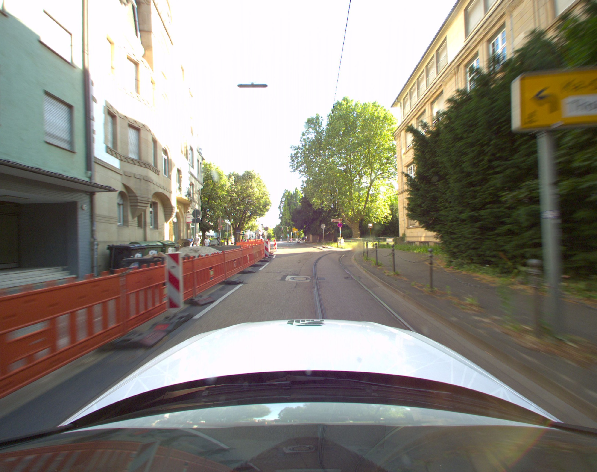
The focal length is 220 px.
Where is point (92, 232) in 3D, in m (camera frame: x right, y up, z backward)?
(-8.95, 0.10, -9.50)

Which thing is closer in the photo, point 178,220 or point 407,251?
point 407,251

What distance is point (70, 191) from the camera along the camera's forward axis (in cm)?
870

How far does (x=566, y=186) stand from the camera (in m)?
4.17

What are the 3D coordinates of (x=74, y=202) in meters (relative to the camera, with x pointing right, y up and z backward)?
(-9.17, 1.26, -8.96)

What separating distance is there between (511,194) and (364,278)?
184 inches

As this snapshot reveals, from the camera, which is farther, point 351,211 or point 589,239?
point 351,211

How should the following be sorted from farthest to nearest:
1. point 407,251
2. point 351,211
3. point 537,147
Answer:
point 351,211 → point 407,251 → point 537,147

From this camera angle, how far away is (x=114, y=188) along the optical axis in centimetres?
1119

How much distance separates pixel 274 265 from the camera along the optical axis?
12.1m

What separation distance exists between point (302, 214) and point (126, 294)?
140 feet

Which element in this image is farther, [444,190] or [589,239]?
[444,190]

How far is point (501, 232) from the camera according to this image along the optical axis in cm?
621

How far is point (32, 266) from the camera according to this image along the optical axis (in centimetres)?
898

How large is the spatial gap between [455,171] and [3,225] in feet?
53.1

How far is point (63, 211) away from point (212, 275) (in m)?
7.72

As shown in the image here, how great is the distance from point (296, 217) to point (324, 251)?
106ft

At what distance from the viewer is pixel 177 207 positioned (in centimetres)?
1985

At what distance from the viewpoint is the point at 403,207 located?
10.4m

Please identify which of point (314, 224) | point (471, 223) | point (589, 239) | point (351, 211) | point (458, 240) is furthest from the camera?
point (314, 224)

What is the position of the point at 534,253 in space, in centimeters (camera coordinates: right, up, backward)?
(535, -43, -516)

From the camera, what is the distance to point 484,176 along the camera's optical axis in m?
6.04

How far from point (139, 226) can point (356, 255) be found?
47.4 ft
